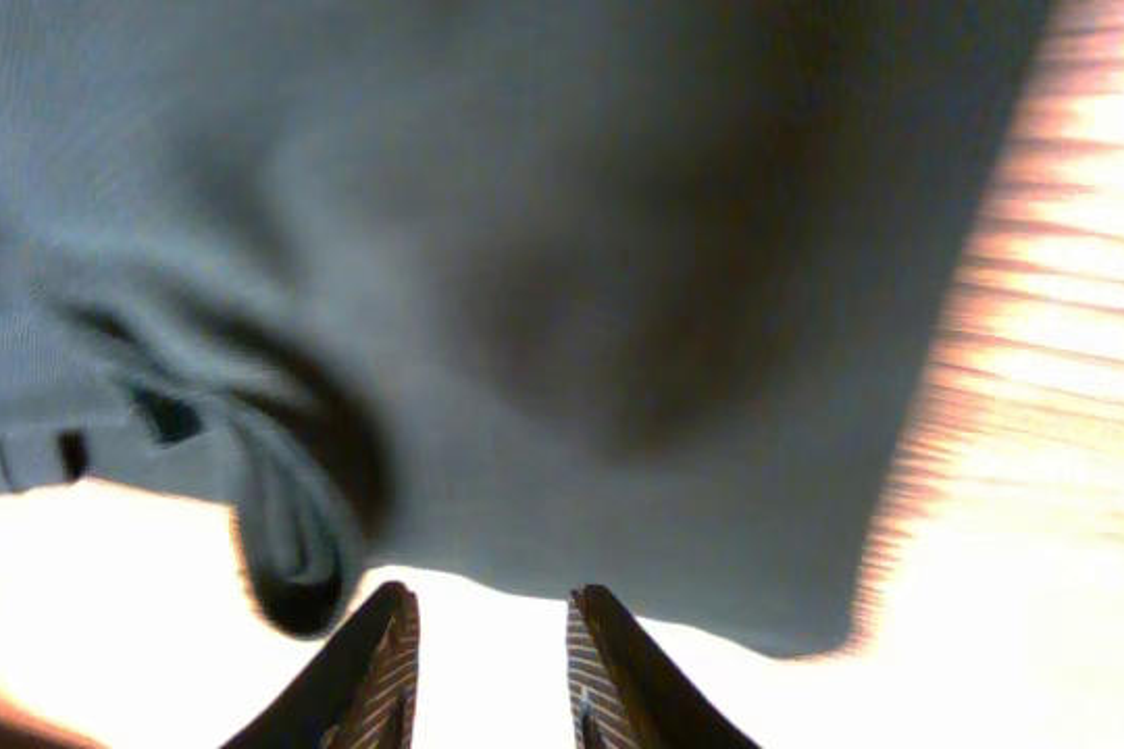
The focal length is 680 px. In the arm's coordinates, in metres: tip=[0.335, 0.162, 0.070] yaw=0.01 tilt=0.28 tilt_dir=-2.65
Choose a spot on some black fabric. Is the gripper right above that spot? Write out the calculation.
Black fabric: pixel (511, 250)
Going straight down, the gripper lands at: (566, 370)
Offset right in the picture ≈ -0.014 m
Offset up in the picture ≈ 0.027 m
Picture right, in the arm's axes = (cos(yaw), sin(yaw)) = (cos(0.01), sin(0.01)) = (1.000, 0.010)
Picture up, in the arm's axes = (-sin(yaw), cos(yaw)) = (-0.010, 1.000)
Move = offset right × picture right + offset up × picture up = -0.014 × (1.000, 0.010) + 0.027 × (-0.010, 1.000) = (-0.014, 0.027) m
New position = tip + move = (0.335, 0.162) + (-0.014, 0.027) = (0.321, 0.189) m
Length of the move = √((-0.014)² + 0.027²) = 0.030 m
Lined up (within 0.02 m)? 0.030 ≥ 0.02, so no
